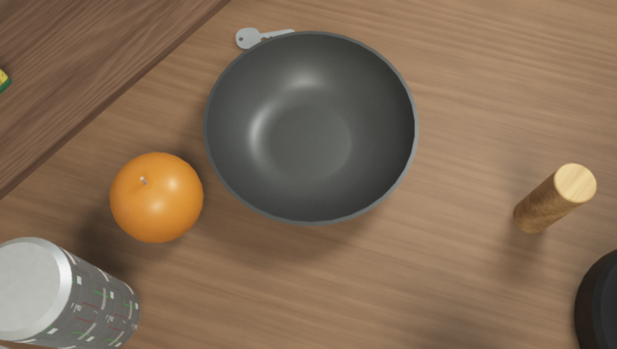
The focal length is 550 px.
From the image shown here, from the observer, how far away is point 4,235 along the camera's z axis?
0.428 m

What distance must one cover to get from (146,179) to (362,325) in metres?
0.186

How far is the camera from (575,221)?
432 millimetres

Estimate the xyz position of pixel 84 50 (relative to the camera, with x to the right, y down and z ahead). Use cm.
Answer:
(-19.3, -10.6, 47.5)

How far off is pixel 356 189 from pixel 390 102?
7.6 cm

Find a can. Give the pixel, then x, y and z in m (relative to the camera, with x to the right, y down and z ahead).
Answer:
(62, 299), at (-0.125, 0.063, 0.281)

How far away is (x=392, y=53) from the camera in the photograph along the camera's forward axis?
486 mm

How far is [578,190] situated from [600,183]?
4.10 inches

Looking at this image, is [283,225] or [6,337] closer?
[6,337]

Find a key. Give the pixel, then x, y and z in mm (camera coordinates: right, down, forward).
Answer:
(255, 36), at (-47, -122, 489)

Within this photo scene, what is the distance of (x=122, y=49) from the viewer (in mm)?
476

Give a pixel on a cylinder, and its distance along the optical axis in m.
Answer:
[555,198], 0.364 m

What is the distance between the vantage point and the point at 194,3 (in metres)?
0.493

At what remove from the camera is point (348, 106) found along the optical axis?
1.517ft

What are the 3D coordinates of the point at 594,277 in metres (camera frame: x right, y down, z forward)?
(0.202, 0.073, 0.393)

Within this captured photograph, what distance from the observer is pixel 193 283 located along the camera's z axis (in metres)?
0.415

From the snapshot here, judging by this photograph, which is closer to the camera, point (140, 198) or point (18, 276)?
point (18, 276)

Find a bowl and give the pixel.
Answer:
[311, 128]

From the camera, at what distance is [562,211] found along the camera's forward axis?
373 mm

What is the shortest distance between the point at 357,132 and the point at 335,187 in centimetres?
5.2

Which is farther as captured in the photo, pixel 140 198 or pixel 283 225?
pixel 283 225
